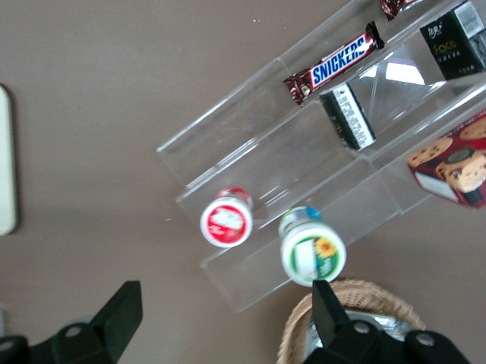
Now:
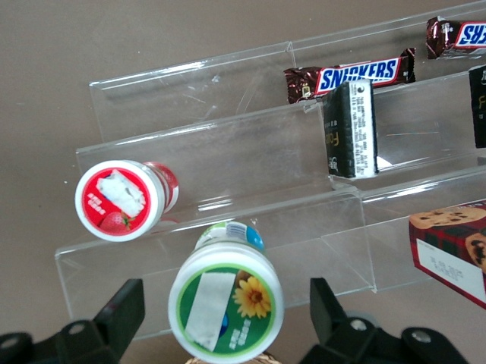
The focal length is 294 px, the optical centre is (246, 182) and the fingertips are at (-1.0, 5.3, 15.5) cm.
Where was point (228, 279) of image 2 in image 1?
[308, 244]
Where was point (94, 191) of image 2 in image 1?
[212, 224]
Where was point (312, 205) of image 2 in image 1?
[340, 177]
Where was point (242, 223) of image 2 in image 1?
[302, 206]
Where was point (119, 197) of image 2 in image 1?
[227, 221]
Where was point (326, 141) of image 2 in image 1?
[334, 127]
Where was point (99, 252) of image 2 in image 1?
[227, 255]
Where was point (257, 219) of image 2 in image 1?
[309, 200]
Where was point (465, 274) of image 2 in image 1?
[443, 187]
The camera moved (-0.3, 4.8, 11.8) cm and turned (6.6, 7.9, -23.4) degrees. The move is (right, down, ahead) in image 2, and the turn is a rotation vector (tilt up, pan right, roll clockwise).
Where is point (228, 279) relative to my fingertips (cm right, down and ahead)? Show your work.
In image 1: (308, 244)
Lens distortion: small, but the point shifts too little to triangulate reliably
Depth by eye: about 13.2 cm
Right of the camera = (x - centre x) * depth / focal length = (228 - 246) * 13.2 / 294 = -0.8 cm
Down from the camera = (y - centre y) * depth / focal length = (279 - 182) * 13.2 / 294 = 4.4 cm
From the fingertips = (right, down, depth) - fingertips = (-0.8, 4.4, 13.2) - (-1.0, 5.3, 15.5) = (0.2, -0.9, -2.3) cm
Between the fingers? maybe
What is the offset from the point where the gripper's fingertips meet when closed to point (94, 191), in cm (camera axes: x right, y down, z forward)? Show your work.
In image 1: (212, 224)
Lens distortion: small
With the camera's turn undone = (212, 224) rotated by (-6.6, -7.9, 23.4) degrees = (148, 234)
Parallax in x = 148 - 94 = 54 px
Pixels from centre = 148 - 246 = -98 px
Depth = (focal length * move right - pixels from centre * move ahead) / parallax = (294 * (-0.3) - (-98) * 11.8) / 54 = (-88.2 - (-1156.4)) / 54 = 1068.2 / 54 = 19.8 cm
Right of the camera = (x - centre x) * depth / focal length = (94 - 246) * 19.8 / 294 = -10.2 cm
Down from the camera = (y - centre y) * depth / focal length = (191 - 182) * 19.8 / 294 = 0.6 cm
From the fingertips = (right, down, depth) - fingertips = (-10.2, 0.6, 19.8) - (-1.0, 5.3, 15.5) = (-9.2, -4.7, 4.3) cm
Between the fingers? no
